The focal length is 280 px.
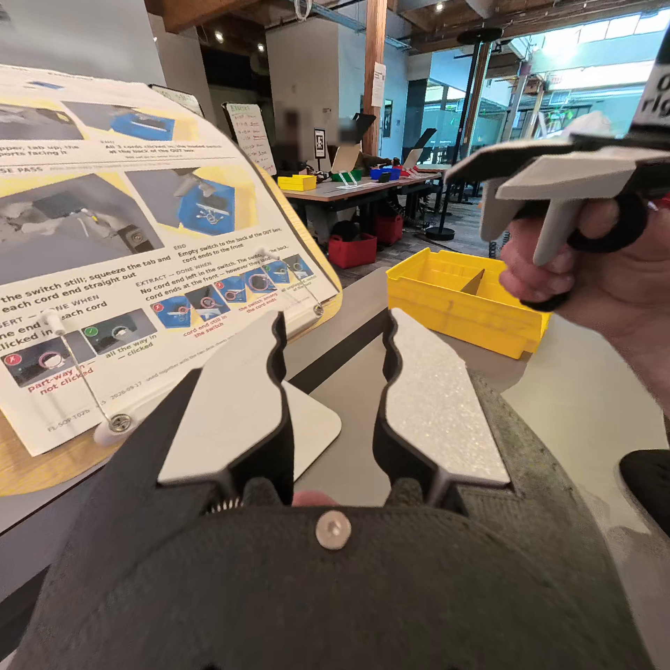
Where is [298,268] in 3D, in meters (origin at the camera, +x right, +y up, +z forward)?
(-0.043, 0.077, 0.328)

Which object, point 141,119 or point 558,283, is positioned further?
point 141,119

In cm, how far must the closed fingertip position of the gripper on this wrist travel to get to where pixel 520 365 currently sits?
47.8

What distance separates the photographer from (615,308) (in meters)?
0.21

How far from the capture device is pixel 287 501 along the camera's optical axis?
0.30 metres

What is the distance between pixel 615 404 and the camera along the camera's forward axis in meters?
0.41

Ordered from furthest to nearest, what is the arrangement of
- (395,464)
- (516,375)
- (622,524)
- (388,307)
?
(388,307) → (516,375) → (622,524) → (395,464)

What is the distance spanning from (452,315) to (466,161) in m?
0.41

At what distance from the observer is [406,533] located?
4.8 cm

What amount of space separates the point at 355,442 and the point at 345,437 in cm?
1.5

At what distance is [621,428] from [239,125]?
1717 mm

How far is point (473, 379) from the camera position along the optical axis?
0.09 metres

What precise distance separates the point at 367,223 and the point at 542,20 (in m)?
5.40

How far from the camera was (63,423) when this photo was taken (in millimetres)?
176

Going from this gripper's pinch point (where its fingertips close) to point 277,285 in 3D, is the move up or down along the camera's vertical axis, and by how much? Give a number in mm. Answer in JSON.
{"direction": "up", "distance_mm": 43}

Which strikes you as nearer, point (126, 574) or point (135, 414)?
point (126, 574)

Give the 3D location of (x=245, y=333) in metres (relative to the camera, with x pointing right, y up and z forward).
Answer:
(-0.034, 0.001, 0.108)

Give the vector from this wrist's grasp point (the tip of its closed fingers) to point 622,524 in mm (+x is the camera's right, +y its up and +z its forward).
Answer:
(292, -203, 143)

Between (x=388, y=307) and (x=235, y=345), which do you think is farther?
(x=388, y=307)

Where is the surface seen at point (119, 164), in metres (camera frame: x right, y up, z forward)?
(-0.197, 0.156, 0.258)

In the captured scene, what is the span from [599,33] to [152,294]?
8.10 m

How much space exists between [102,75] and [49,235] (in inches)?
181.19

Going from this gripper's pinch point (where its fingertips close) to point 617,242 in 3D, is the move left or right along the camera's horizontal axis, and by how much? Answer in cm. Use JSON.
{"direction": "right", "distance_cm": 16.1}

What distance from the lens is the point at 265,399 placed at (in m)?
0.08

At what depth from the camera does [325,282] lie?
1.113ft

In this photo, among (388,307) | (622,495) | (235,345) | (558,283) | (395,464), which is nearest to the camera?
(395,464)

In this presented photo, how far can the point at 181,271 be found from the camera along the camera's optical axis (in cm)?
25.4
